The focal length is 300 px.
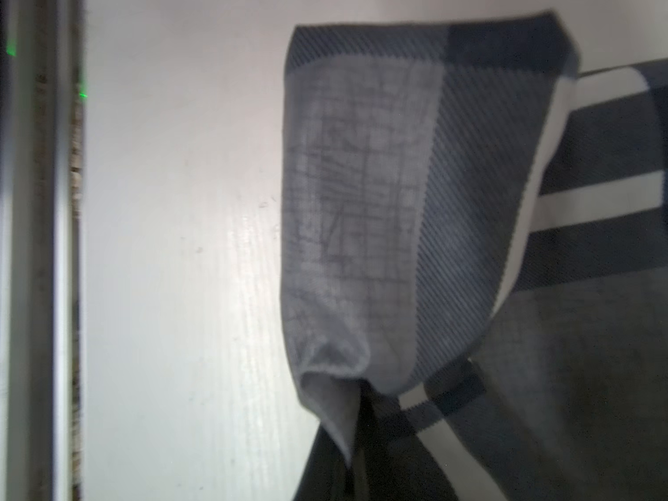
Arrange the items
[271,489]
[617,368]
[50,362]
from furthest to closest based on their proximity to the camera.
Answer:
[50,362] → [271,489] → [617,368]

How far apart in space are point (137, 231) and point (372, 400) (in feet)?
0.458

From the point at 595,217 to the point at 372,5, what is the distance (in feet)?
0.457

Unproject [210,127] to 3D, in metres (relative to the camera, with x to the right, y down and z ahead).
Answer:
(-0.064, -0.059, 0.154)

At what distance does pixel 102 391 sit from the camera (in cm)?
15.2

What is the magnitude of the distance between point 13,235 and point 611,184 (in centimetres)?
28.5

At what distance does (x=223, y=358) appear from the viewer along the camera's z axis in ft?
0.473

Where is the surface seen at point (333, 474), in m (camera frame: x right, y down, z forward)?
(0.000, 0.046, 0.067)

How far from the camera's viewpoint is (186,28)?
160mm

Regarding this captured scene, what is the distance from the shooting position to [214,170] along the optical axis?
0.152 m

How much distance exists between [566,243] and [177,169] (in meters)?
0.185

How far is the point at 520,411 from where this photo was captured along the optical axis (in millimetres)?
120

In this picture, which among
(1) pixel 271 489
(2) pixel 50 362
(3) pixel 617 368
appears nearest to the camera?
(3) pixel 617 368

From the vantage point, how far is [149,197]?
156mm

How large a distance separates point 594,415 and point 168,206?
0.208 metres

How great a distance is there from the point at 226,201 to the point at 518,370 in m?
0.150

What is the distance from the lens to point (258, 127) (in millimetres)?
151

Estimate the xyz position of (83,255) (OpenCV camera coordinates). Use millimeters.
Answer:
(-131, 2, 159)

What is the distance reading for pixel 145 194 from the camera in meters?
0.156

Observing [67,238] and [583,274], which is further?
[67,238]

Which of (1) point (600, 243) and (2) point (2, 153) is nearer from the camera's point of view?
(1) point (600, 243)

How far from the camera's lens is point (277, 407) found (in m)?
0.139

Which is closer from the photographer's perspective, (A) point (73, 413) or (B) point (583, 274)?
(B) point (583, 274)
